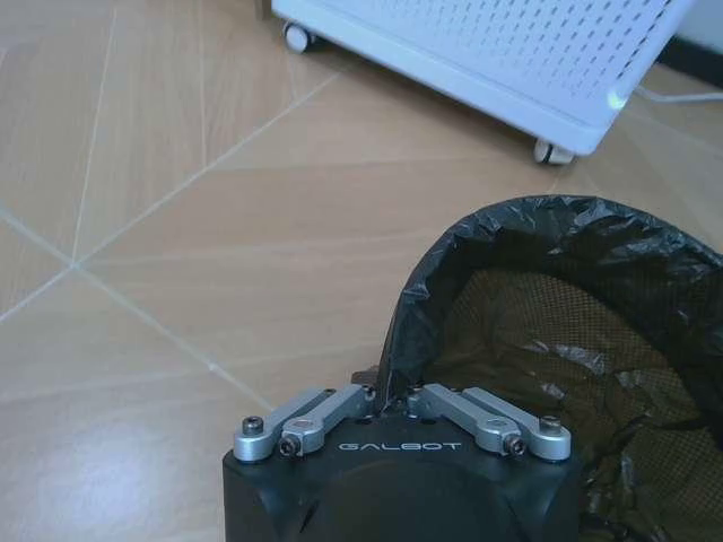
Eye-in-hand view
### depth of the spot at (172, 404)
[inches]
15.5 in or so.

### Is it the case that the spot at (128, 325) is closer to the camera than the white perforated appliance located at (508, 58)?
Yep.

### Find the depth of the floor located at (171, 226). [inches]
Approximately 20.1 in.

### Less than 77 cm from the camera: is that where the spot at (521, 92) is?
Yep.

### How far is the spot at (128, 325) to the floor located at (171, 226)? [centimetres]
13.2 cm

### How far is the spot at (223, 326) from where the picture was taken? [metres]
Somewhere near 0.446 m.

